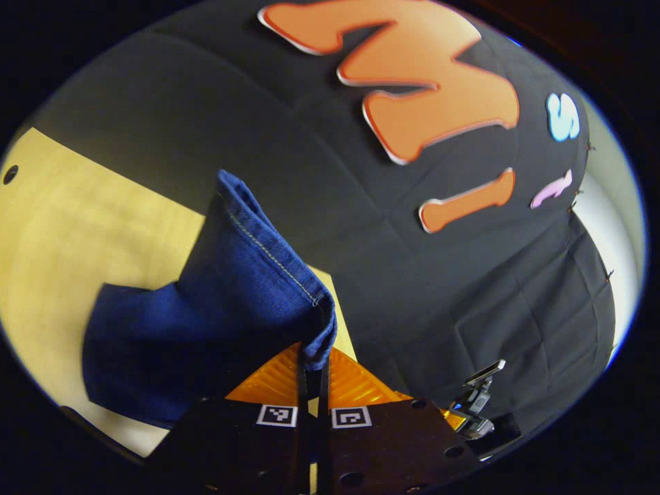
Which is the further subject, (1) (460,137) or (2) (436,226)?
(2) (436,226)

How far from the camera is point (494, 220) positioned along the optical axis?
404 millimetres

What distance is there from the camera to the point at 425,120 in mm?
237

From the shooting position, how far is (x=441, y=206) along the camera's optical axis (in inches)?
15.36

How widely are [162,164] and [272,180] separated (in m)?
0.199

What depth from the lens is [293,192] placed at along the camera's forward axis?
1.234 ft

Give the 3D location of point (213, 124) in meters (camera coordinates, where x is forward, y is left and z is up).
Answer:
(0.226, 0.155, 0.194)

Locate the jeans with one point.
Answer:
(205, 323)

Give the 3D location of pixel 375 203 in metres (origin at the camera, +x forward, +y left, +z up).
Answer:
(0.408, -0.087, 0.096)

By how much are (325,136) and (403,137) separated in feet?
0.372

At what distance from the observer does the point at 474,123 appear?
21.6 cm

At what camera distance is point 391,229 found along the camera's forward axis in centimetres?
47.9

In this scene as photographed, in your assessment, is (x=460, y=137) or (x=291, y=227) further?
(x=291, y=227)

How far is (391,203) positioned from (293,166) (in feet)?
0.654

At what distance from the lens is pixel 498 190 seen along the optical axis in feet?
1.057

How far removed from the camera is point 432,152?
28.3 centimetres

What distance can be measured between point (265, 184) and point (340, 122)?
0.566 feet

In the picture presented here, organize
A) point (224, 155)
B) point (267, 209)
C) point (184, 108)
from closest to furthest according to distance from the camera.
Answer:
1. point (184, 108)
2. point (224, 155)
3. point (267, 209)

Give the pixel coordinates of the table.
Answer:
(47, 234)
